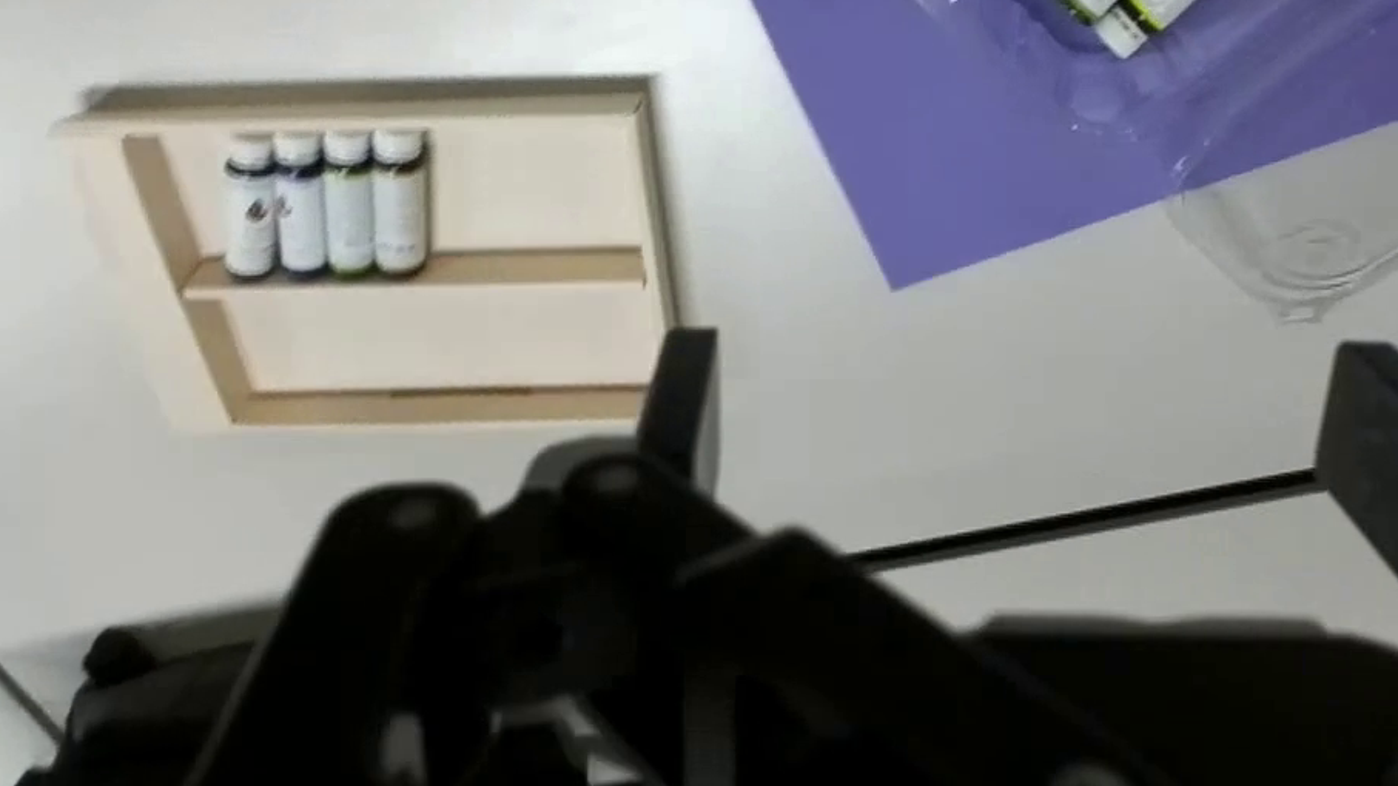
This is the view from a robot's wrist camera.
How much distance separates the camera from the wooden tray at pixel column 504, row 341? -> Approx. 24.1 inches.
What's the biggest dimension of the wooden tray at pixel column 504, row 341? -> Approx. 11.2 inches.
